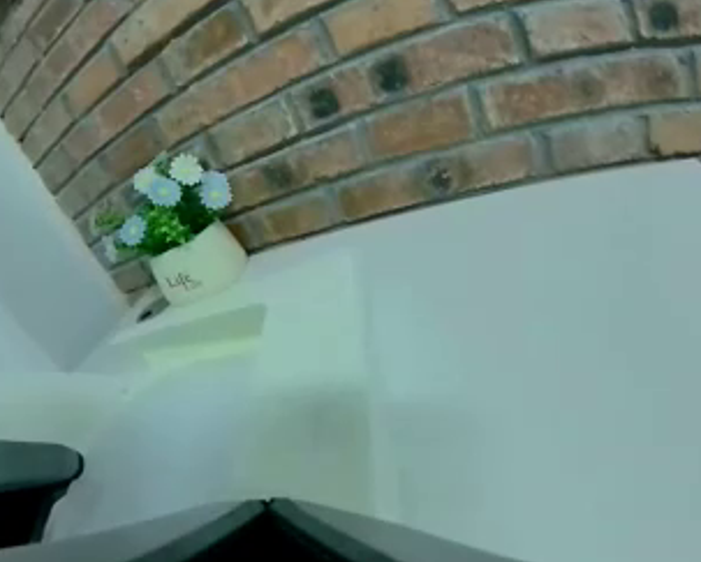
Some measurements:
> Okay, the spot at pixel [399, 70] versus the spot at pixel [202, 223]: which one's closer to the camera?
spot at pixel [399, 70]
> Tell me the distance from the viewpoint to the spot at pixel [429, 190]. [centimetres] No need to be exact. Digits only.
40
> What distance is there between the spot at pixel [28, 287] and the spot at pixel [139, 248] (centimetres)? No need to be exact. Digits only.
29
> Camera-to-spot at pixel [28, 287] range (centimetres)? No need to be exact. Digits only.
44
> Checking: how far is the spot at pixel [142, 45] from my camera right now (centimetres)? No need to be exact. Digits only.
34
> Give the depth of the spot at pixel [144, 237] relative to the camera. [centimetres] No need to be exact. Digits only.
35
> Guess how far the spot at pixel [139, 248] is from the lens. [centimetres] No need to be exact. Digits only.
37
